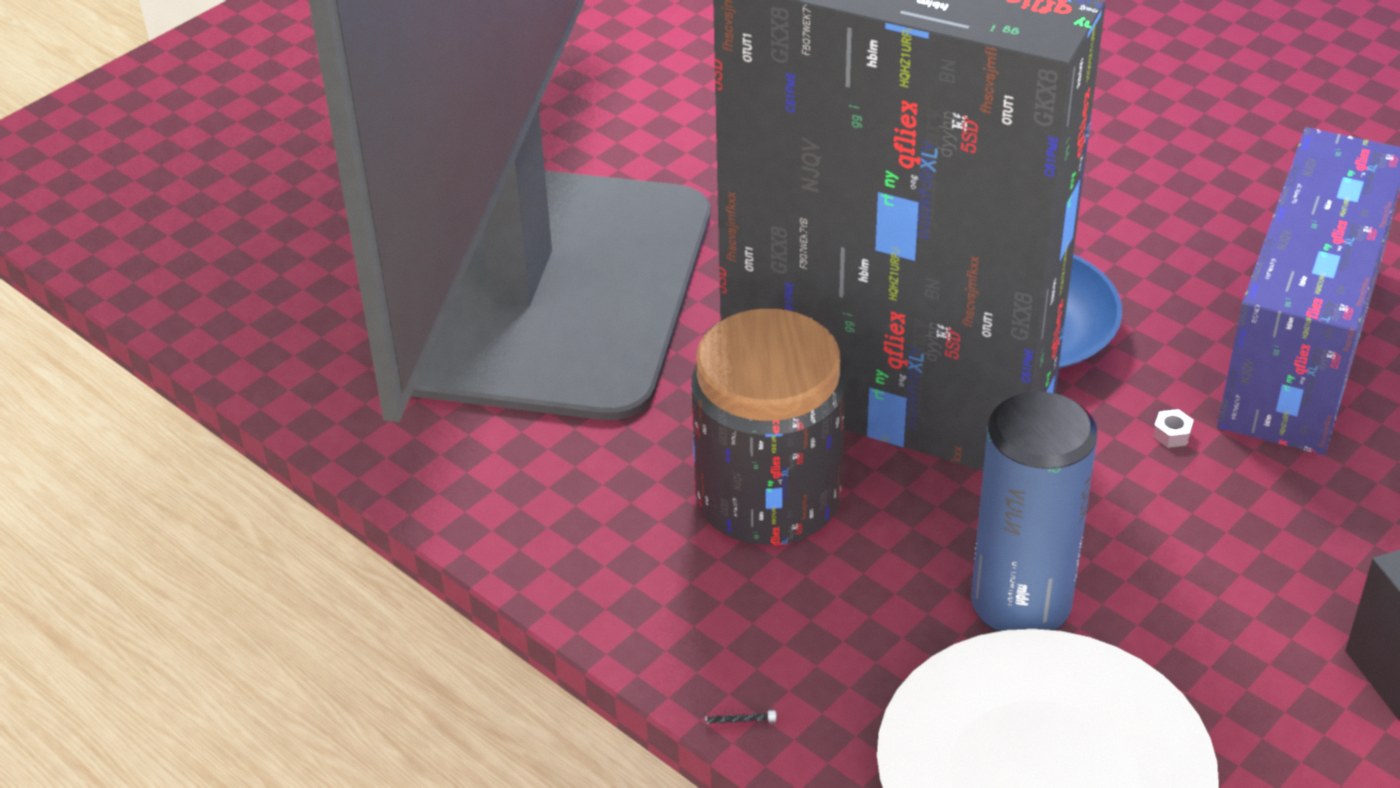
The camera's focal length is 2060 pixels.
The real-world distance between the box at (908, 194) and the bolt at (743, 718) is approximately 28.0 centimeters.
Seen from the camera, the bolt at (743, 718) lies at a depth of 103.8 centimeters.
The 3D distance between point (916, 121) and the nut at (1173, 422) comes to 27.5 centimeters.
